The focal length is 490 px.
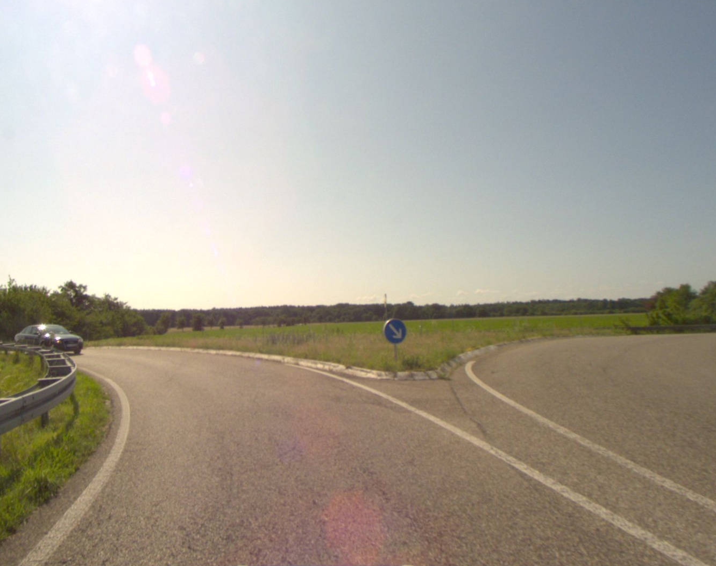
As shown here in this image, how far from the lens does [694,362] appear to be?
51.5 feet

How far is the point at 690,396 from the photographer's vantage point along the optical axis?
10037mm

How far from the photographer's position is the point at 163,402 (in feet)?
29.1

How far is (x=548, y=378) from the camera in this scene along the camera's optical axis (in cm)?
1209

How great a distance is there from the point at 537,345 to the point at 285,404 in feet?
53.2

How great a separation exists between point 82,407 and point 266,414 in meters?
3.38

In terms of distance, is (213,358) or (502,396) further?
(213,358)

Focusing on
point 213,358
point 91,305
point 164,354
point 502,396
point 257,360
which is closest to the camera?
point 502,396

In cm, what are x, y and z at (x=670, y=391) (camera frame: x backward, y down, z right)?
(-1042, 203, 544)

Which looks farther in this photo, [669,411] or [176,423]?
[669,411]

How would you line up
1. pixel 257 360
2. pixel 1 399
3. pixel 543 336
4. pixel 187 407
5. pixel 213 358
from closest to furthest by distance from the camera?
pixel 187 407
pixel 1 399
pixel 257 360
pixel 213 358
pixel 543 336

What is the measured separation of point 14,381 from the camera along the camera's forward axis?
40.7 feet

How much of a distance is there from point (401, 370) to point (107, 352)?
16.3 meters

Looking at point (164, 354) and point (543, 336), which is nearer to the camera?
point (164, 354)

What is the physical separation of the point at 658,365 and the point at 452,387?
7079 mm

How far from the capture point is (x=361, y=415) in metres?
7.78

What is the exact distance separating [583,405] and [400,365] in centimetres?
396

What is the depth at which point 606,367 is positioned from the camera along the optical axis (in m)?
14.5

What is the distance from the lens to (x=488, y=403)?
8923 mm

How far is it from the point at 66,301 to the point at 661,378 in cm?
5604

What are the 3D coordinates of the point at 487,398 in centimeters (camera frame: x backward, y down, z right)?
(-946, 209, 216)

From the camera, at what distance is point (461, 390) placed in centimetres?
1032

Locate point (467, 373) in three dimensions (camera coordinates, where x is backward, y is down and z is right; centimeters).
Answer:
(-1305, 227, 251)
